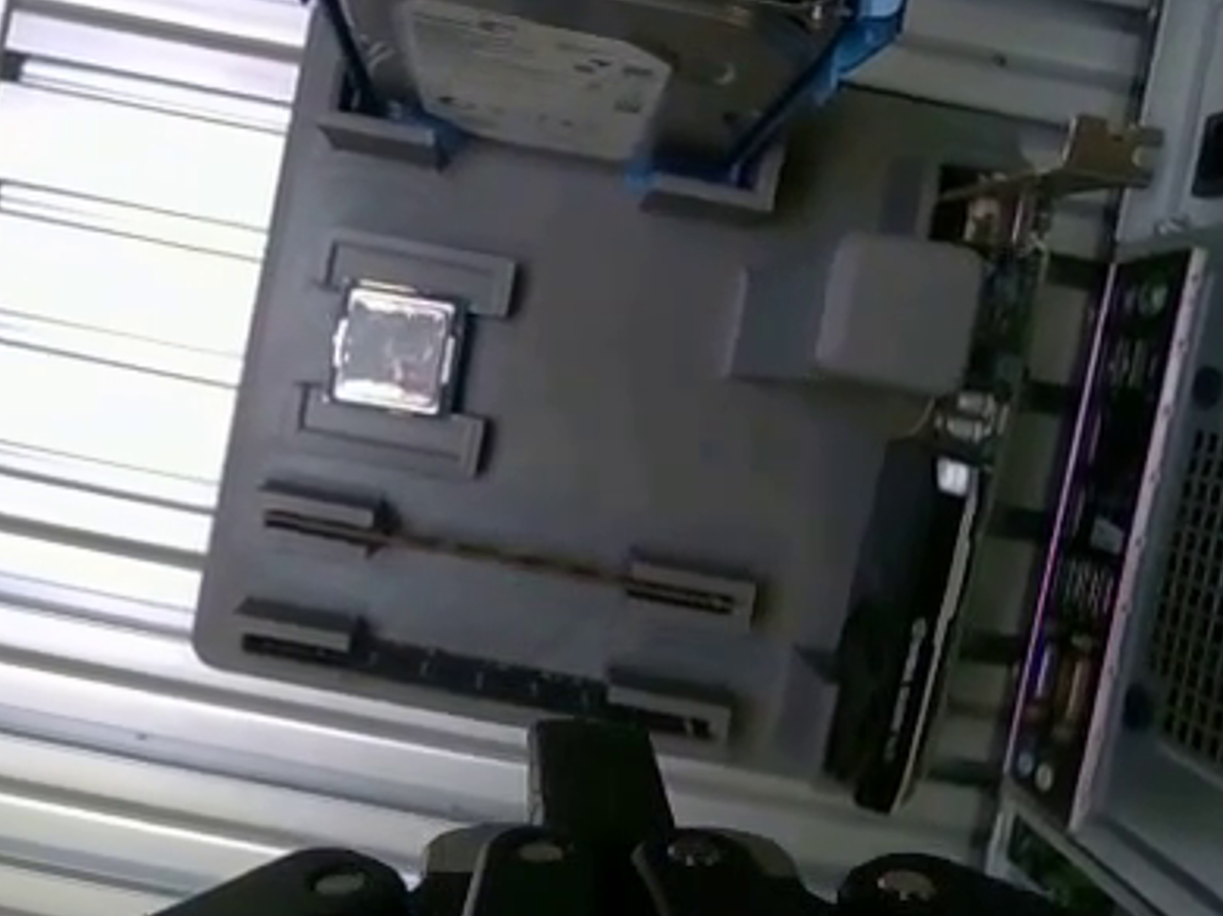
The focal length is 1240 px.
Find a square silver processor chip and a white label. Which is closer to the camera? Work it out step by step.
Square silver processor chip: at (396, 340), depth ≈ 36.0 cm
White label: at (509, 79), depth ≈ 29.6 cm
Depths: 29.6 < 36.0
Closer: white label
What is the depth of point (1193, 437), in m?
0.309
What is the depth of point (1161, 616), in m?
0.309
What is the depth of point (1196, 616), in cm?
29.3
